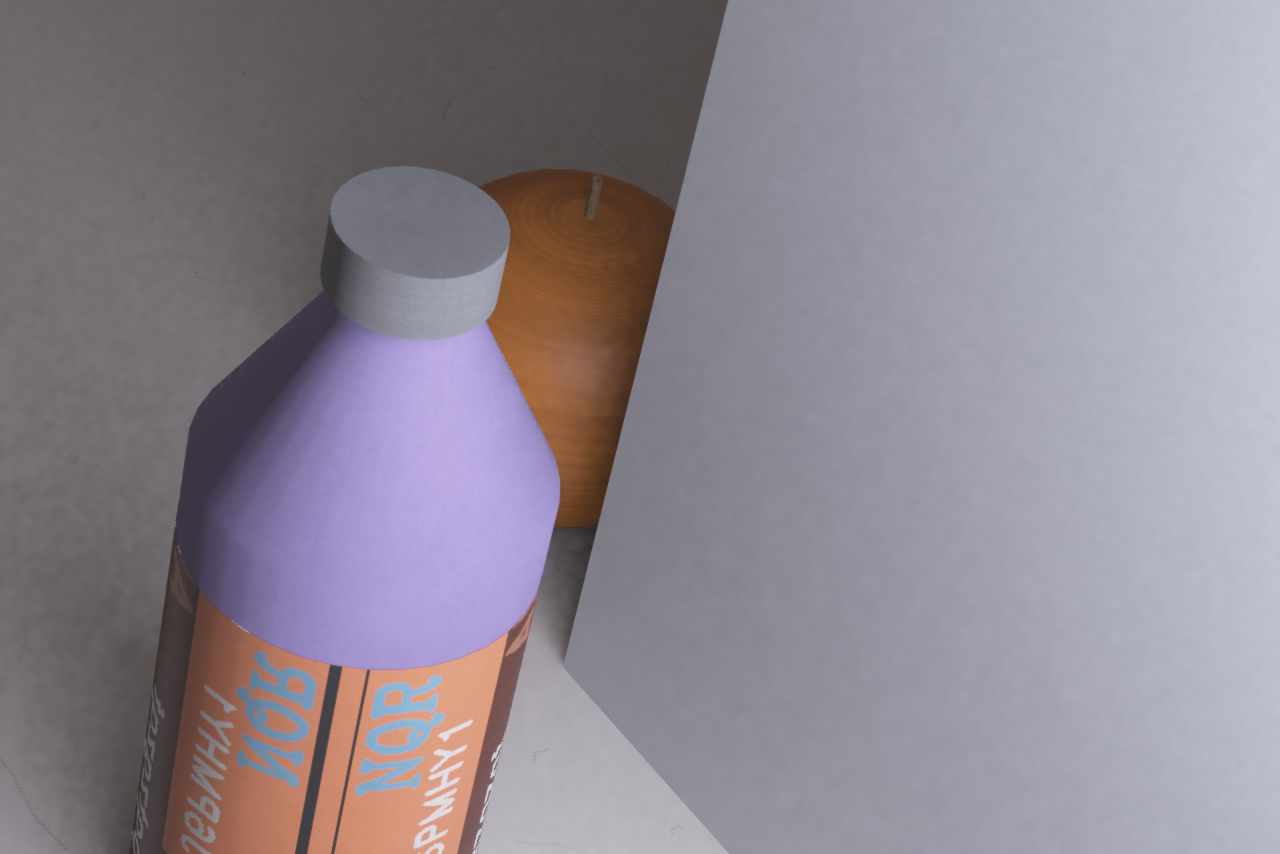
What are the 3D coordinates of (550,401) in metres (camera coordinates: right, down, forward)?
(-0.019, -0.005, 0.725)

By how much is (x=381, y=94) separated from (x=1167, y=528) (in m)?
0.37

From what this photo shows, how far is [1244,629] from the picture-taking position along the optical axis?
0.56m

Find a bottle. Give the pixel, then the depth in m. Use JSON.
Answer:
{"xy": [354, 553], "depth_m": 0.567}

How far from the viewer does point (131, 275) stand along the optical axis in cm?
81.5

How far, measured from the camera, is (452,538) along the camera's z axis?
571 mm

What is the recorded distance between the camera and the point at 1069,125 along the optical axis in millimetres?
565

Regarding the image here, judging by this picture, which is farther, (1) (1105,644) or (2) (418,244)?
(1) (1105,644)

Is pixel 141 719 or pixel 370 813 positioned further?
pixel 141 719

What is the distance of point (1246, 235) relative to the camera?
53.9 centimetres

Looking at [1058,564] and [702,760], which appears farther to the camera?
[702,760]

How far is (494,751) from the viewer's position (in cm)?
62.1

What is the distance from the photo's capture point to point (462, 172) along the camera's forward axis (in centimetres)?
87.2

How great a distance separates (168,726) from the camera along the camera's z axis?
61.3 cm

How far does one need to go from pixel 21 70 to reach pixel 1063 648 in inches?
14.85

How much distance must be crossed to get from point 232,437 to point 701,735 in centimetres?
16.6

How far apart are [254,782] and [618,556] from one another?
0.436 feet

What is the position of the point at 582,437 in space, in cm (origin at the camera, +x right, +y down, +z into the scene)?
(-1.2, 0.2, 72.9)
